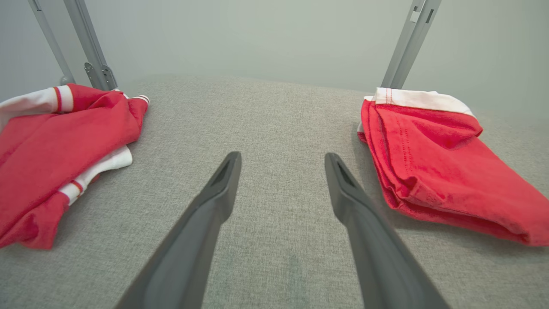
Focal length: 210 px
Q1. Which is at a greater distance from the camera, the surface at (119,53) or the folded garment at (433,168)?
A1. the surface at (119,53)

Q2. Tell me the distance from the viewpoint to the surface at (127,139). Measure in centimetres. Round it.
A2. 21 centimetres

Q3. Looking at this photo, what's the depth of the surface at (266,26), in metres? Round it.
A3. 0.61 metres

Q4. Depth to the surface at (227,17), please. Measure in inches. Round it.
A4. 24 inches

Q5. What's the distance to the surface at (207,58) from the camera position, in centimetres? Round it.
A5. 69 centimetres

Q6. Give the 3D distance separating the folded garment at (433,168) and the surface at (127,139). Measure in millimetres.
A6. 292 millimetres

